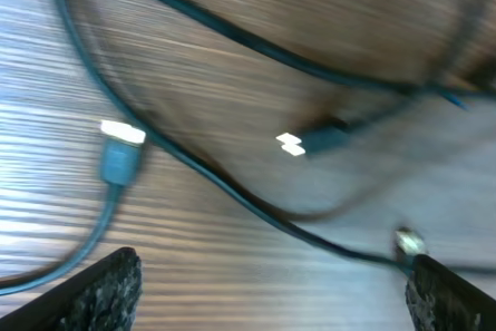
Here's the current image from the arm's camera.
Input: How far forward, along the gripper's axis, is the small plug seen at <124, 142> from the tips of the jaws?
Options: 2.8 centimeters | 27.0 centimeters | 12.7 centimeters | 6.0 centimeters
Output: 6.0 centimeters
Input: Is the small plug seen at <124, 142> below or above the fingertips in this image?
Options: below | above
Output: above
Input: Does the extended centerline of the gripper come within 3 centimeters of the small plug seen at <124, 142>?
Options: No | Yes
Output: No
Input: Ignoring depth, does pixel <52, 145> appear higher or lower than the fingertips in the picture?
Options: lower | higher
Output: higher
